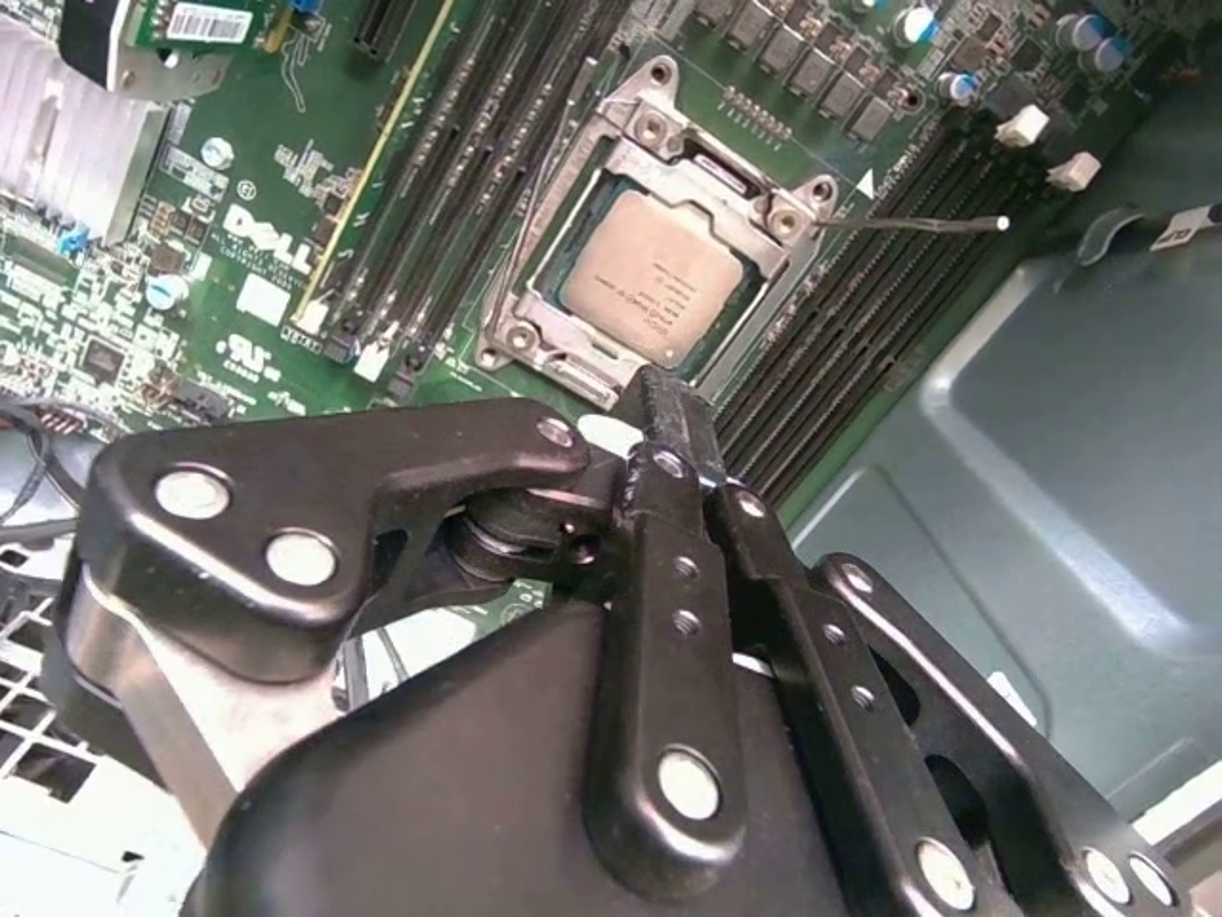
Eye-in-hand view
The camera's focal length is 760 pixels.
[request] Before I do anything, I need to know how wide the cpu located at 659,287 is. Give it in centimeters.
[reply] 4.5
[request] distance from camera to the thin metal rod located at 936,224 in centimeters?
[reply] 17.0
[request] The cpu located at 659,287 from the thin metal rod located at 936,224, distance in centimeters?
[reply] 7.9
